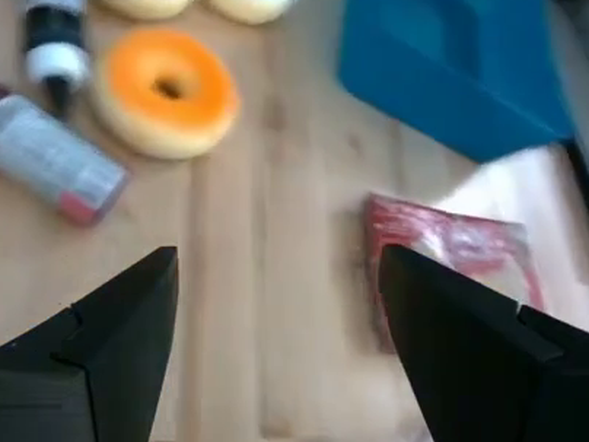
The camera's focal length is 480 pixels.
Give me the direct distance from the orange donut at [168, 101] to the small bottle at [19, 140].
approximately 81 millimeters
